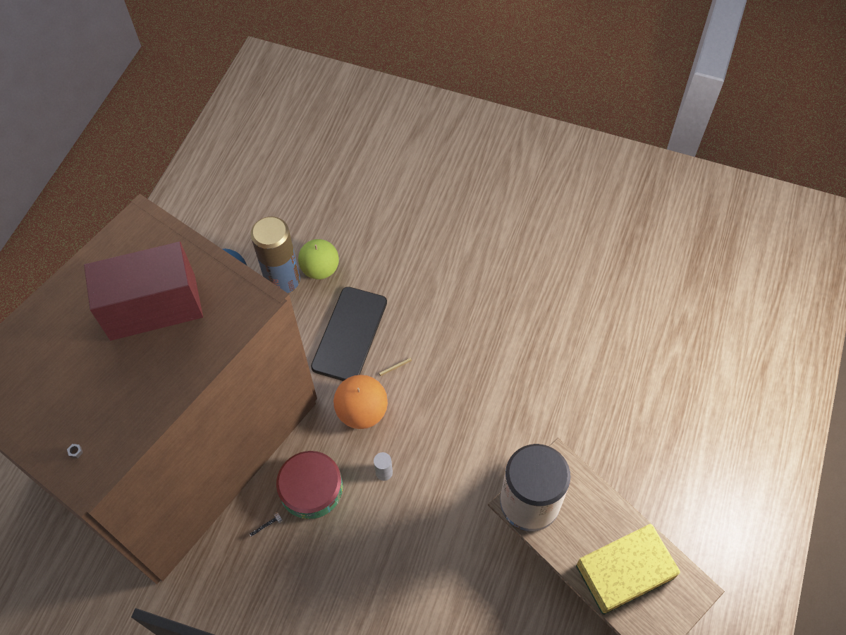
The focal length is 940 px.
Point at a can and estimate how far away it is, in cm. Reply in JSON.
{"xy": [309, 485], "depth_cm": 122.3}
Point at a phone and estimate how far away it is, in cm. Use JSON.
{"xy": [349, 334], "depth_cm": 135.9}
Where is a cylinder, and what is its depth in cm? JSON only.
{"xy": [383, 466], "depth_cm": 122.2}
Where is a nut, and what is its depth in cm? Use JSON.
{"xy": [73, 447], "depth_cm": 97.4}
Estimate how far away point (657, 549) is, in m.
1.105
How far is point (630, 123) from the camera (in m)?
2.692
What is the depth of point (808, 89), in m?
2.745
